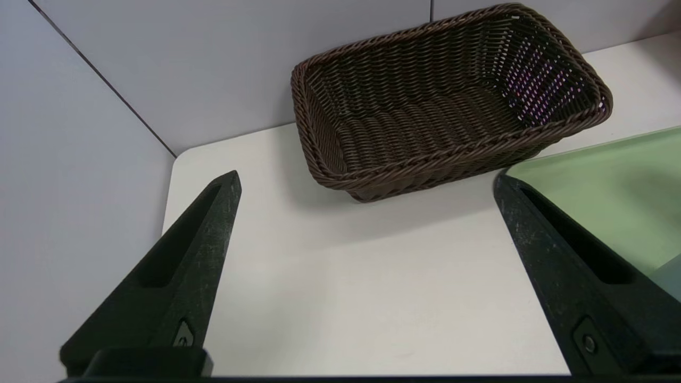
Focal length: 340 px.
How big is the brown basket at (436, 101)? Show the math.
True size ≈ 30.2 cm
Edge pixels: (301, 140), (585, 61)
Size in pixels = √((585 − 301)² + (140 − 61)²) = 295 px
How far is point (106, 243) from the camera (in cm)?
36.8
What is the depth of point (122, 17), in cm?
36.1
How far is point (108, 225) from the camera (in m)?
0.375
